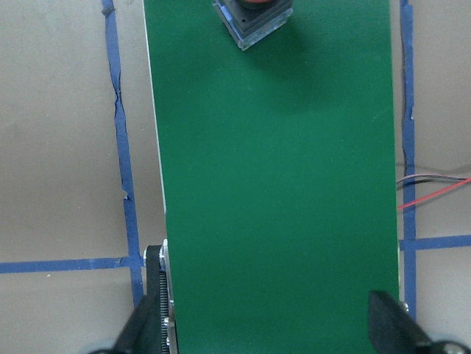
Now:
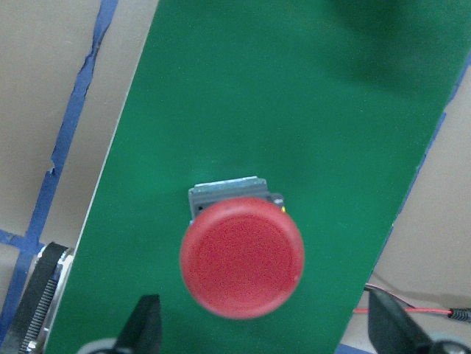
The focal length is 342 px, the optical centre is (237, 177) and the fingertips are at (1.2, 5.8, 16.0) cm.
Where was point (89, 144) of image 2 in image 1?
[145, 166]
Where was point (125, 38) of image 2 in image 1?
[135, 75]
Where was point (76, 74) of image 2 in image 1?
[113, 118]
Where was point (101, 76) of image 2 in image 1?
[131, 111]
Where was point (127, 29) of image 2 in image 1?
[134, 68]
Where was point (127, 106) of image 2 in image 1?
[158, 122]
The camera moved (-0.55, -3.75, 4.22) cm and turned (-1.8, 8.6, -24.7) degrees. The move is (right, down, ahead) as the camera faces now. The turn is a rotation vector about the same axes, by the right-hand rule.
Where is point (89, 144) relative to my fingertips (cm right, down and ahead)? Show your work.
In image 1: (145, 166)
Lens distortion: small
Corrected for the turn = (145, 166) rotated by (1.8, -8.6, 24.7) degrees = (105, 104)
Shift in y = 104 − 144 = -40 px
Pixels from centre = 104 − 177 = -73 px
Depth = (focal length × move down − pixels from centre × move ahead) / shift = (342 × (-3.75) − (-73) × 4.22) / (-40) = (-1282.5 − (-308.06)) / (-40) = -974.44 / (-40) = 24.4 cm
Right of the camera = (x − centre x) × depth / focal length = (89 − 237) × 24.4 / 342 = -10.6 cm
Down from the camera = (y − centre y) × depth / focal length = (144 − 177) × 24.4 / 342 = -2.4 cm
Offset = (right, down, depth) − fingertips = (-10.6, -2.4, 24.4) − (1.2, 5.8, 16.0) = (-11.8, -8.2, 8.4) cm
Would closing now pinch that exact spot? no
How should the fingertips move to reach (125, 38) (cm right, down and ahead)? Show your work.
In image 1: (135, 75)
Lens distortion: small
Corrected for the turn = (135, 75) rotated by (1.8, -8.6, 24.7) degrees = (135, 12)
Shift in y = 12 − 38 = -26 px
Pixels from centre = 12 − 177 = -165 px
Depth = (focal length × move down − pixels from centre × move ahead) / shift = (342 × (-3.75) − (-165) × 4.22) / (-26) = (-1282.5 − (-696.3)) / (-26) = -586.2 / (-26) = 22.5 cm
Right of the camera = (x − centre x) × depth / focal length = (125 − 237) × 22.5 / 342 = -7.4 cm
Down from the camera = (y − centre y) × depth / focal length = (38 − 177) × 22.5 / 342 = -9.1 cm
Offset = (right, down, depth) − fingertips = (-7.4, -9.1, 22.5) − (1.2, 5.8, 16.0) = (-8.6, -14.9, 6.5) cm
Would closing now pinch that exact spot? no
